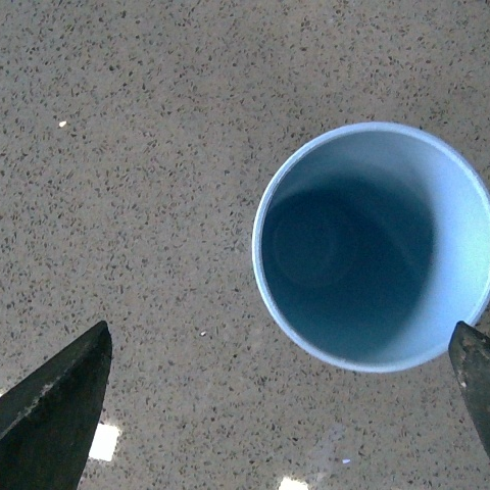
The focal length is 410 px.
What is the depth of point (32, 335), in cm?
22.2
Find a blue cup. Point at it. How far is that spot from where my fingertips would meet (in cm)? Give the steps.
Where the fingertips would meet: at (274, 336), depth ≈ 10.2 cm
Blue cup: at (347, 280), depth ≈ 22.2 cm
Forward = object depth - fingertip depth = 22.2 - 10.2 = 12.0 cm
Right of the fingertips ≈ 5.0 cm
Down from the fingertips ≈ -0.5 cm
Total distance = √(forward² + right² + down²) = √(12.0² + 5.0² + (-0.5)²) = 13.0 cm
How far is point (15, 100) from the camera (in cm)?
22.4
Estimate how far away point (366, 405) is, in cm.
22.3
